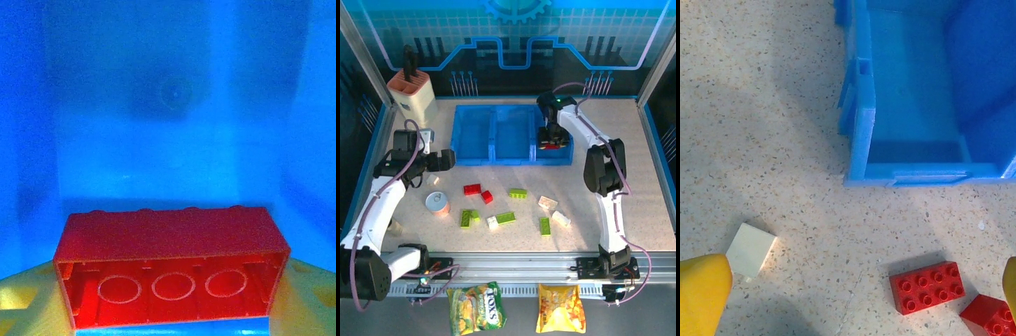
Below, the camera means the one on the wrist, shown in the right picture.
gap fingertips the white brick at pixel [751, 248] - 171 millimetres
